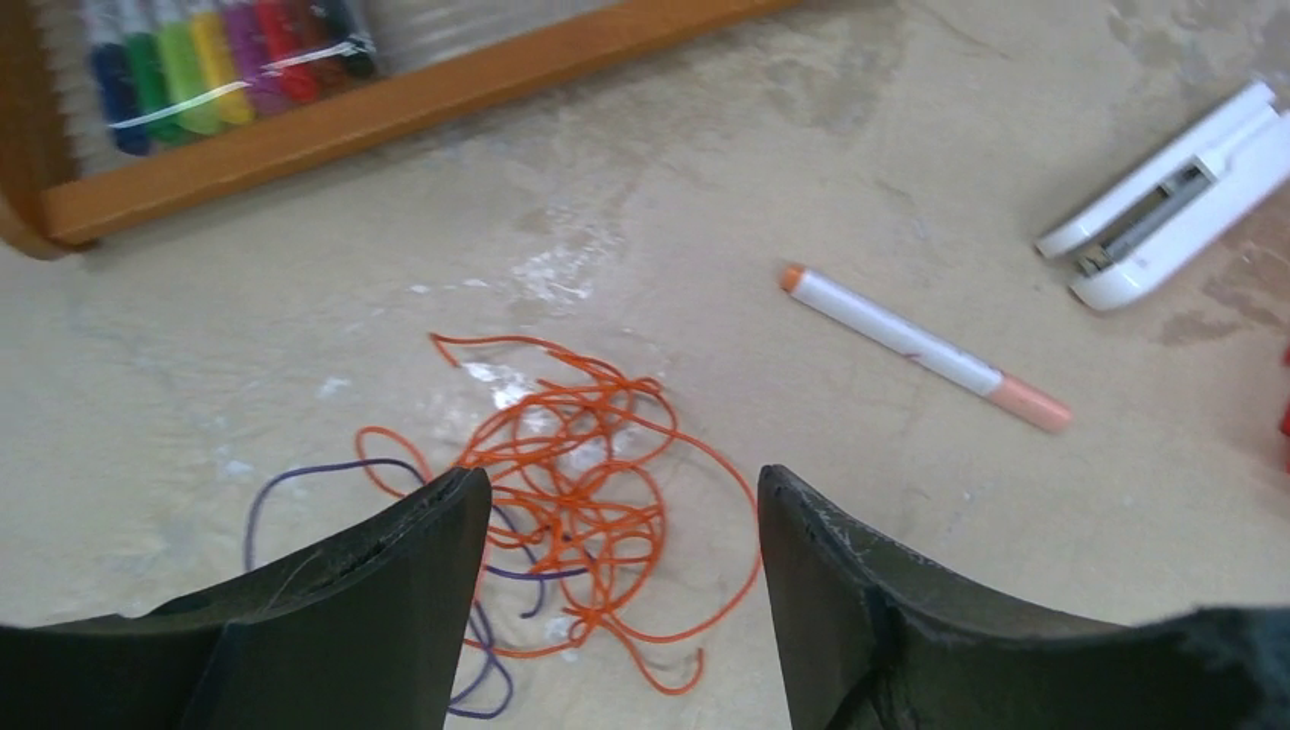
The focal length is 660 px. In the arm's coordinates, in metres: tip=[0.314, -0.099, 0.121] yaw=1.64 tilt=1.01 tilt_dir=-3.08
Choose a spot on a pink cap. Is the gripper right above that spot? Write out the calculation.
Pink cap: at (1013, 396)
Going straight down, the gripper lands at: (628, 485)
Gap right in the picture ≈ 0.149 m
Gap up in the picture ≈ 0.034 m
Picture right, in the arm's axes = (cos(yaw), sin(yaw)) = (cos(1.64), sin(1.64)) = (-0.069, 0.998)
Picture up, in the arm's axes = (-sin(yaw), cos(yaw)) = (-0.998, -0.069)
Move = gap right · picture right + gap up · picture up = 0.149 · (-0.069, 0.998) + 0.034 · (-0.998, -0.069) = (-0.044, 0.146) m
New position = tip + move = (0.314, -0.099) + (-0.044, 0.146) = (0.270, 0.047) m
Distance to move = √((-0.044)² + 0.146²) = 0.152 m
Lined up (within 0.02 m)? 0.152 ≥ 0.02, so no
